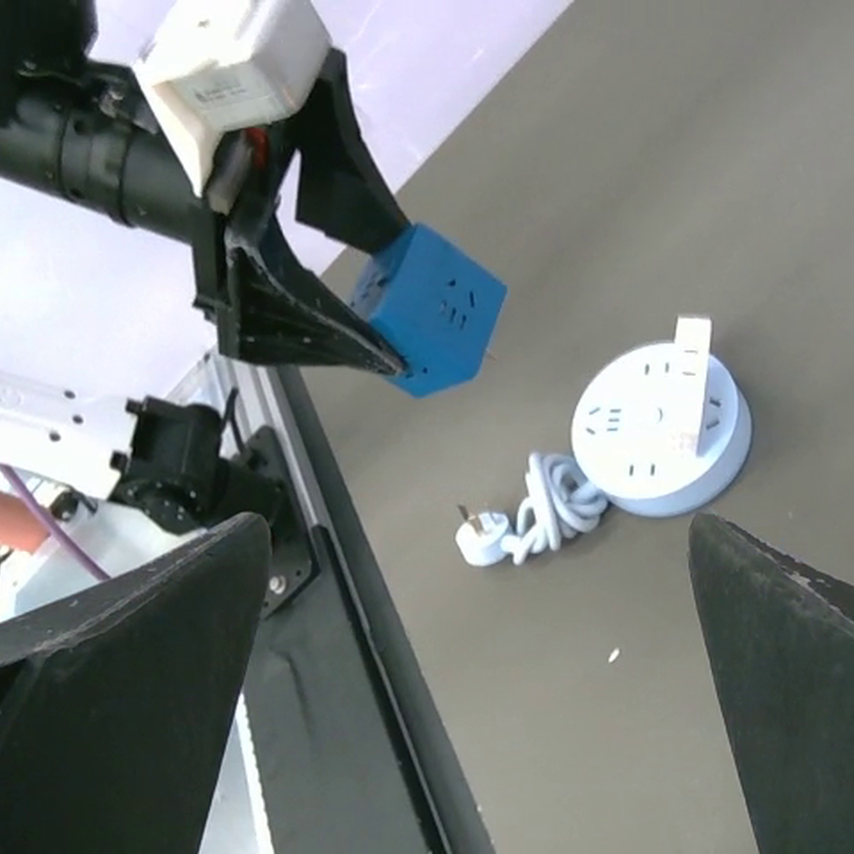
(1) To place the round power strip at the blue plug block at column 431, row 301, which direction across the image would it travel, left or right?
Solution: left
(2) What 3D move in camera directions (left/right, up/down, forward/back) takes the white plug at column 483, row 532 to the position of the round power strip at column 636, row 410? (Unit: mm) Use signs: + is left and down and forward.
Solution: [-90, -77, -37]
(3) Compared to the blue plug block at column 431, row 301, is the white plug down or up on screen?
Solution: down
